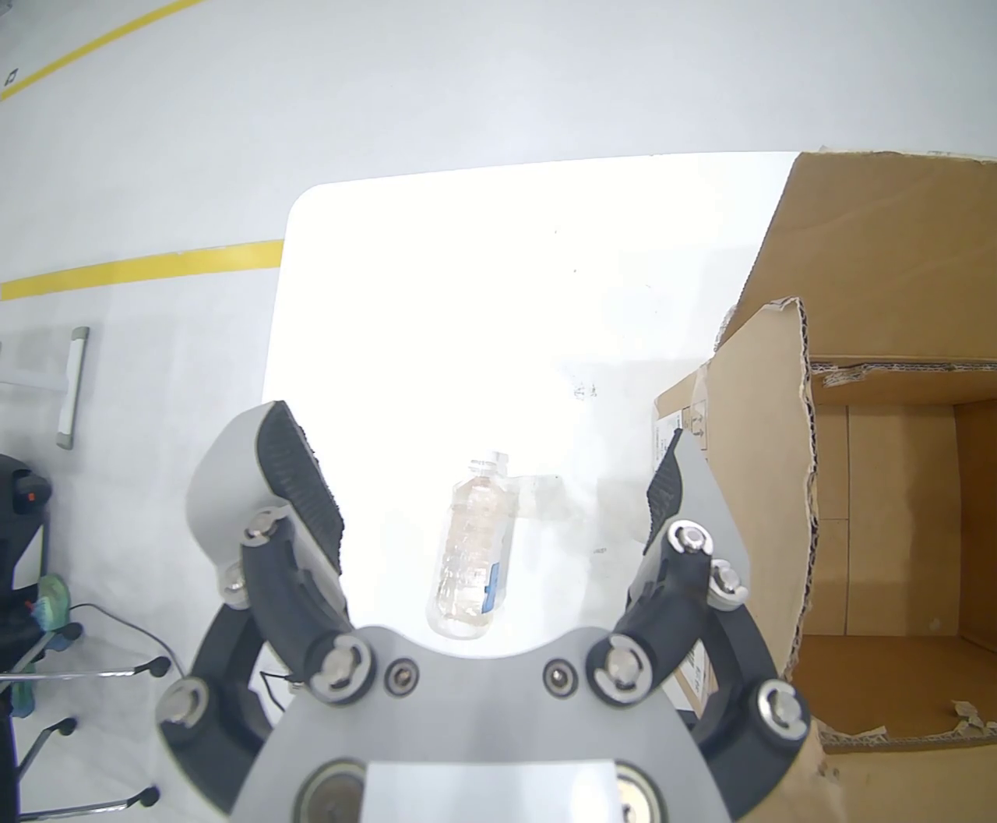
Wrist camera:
Stitching this image onto the right end of a panorama, would the brown cardboard box at (853, 361) sit nearer the stitch line than the far edge? no
Would you be wrong to say the brown cardboard box at (853, 361) is in neither the centre nor the right of the picture? yes
